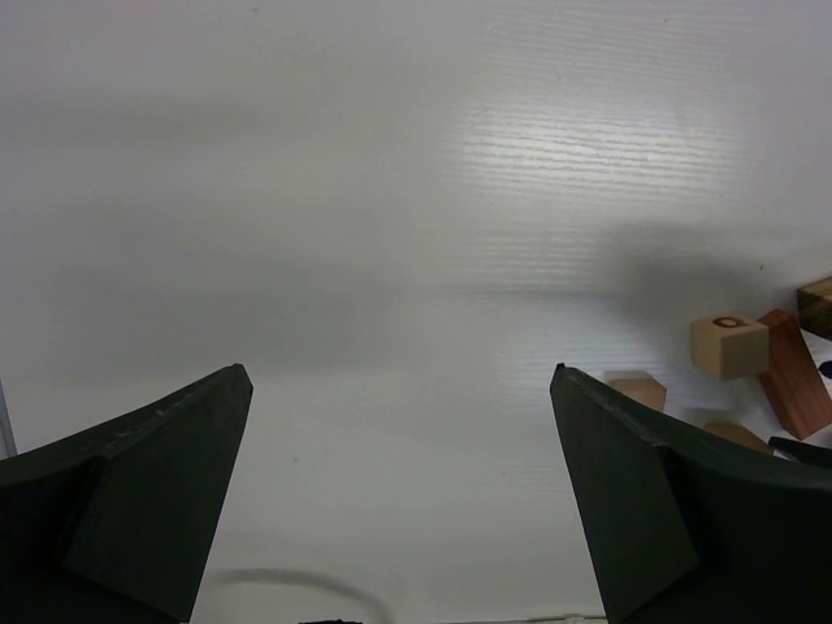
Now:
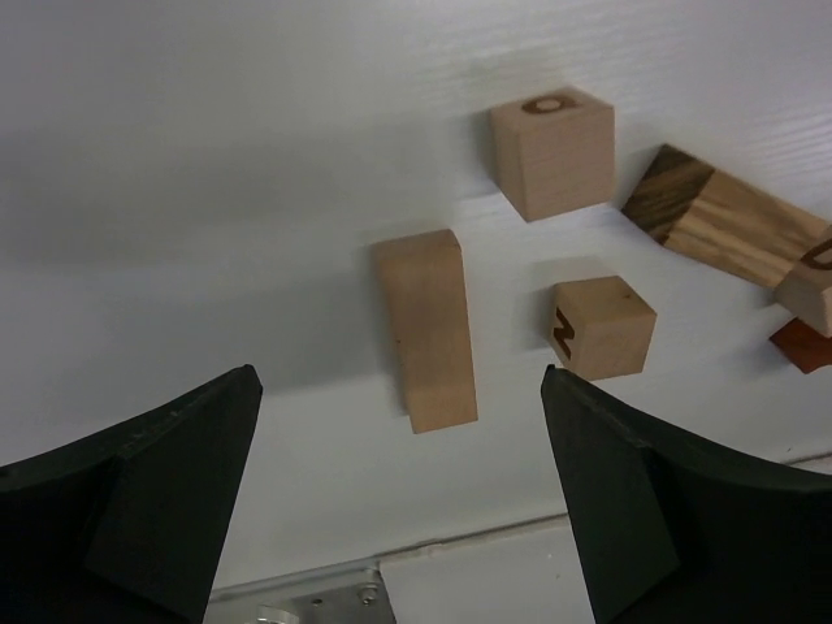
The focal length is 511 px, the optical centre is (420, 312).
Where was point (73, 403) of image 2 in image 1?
[406, 444]
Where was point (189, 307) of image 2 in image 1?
[501, 396]
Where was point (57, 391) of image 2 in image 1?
[402, 434]
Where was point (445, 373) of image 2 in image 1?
hidden
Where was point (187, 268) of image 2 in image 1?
[512, 373]
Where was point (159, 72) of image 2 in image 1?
[546, 276]
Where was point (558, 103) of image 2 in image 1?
[734, 323]
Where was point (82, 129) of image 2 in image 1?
[499, 295]
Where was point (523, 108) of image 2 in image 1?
[713, 322]
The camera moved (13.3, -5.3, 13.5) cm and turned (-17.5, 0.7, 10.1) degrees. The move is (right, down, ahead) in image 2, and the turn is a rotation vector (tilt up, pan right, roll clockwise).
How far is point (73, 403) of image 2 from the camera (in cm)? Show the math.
Match in image 1: (406, 444)
Lens distortion: small
Without the rotation = (406, 444) rotated by (17.5, -0.7, -10.1) degrees = (409, 287)
Shift in x = 409 − 73 = 336 px
Pixels from centre = 409 − 420 = -11 px
Depth = (focal length × move right − pixels from centre × move ahead) ÷ shift = (511 × 13.3 − (-11) × 13.5) ÷ 336 = (6796.3 − (-148.5)) ÷ 336 = 6944.8 ÷ 336 = 20.7 cm
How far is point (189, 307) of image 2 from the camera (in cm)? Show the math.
Match in image 1: (501, 396)
Lens distortion: small
Without the rotation = (501, 396) rotated by (17.5, -0.7, -10.1) degrees = (494, 224)
Shift in x = 494 − 189 = 305 px
Pixels from centre = 494 − 420 = 74 px
Depth = (focal length × move right − pixels from centre × move ahead) ÷ shift = (511 × 13.3 − 74 × 13.5) ÷ 305 = (6796.3 − 999) ÷ 305 = 5797.3 ÷ 305 = 19.0 cm
